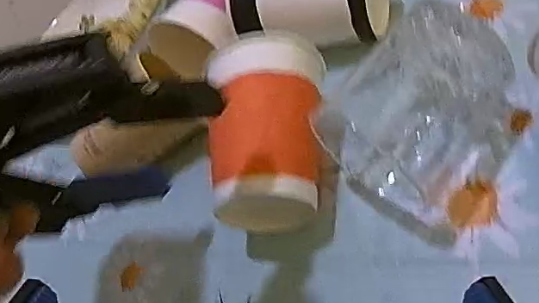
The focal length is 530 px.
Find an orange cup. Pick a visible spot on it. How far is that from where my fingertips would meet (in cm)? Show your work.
Where the fingertips would meet: pixel (260, 289), depth ≈ 12.9 cm
Orange cup: pixel (264, 149), depth ≈ 26.6 cm
Forward = object depth − fingertip depth = 26.6 − 12.9 = 13.7 cm
Right of the fingertips ≈ 0.3 cm
Down from the fingertips ≈ -3.3 cm
Distance = √(forward² + right² + down²) = √(13.7² + 0.3² + (-3.3)²) = 14.1 cm
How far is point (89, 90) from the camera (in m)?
0.178
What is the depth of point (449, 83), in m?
0.246
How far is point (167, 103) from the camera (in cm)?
21.2
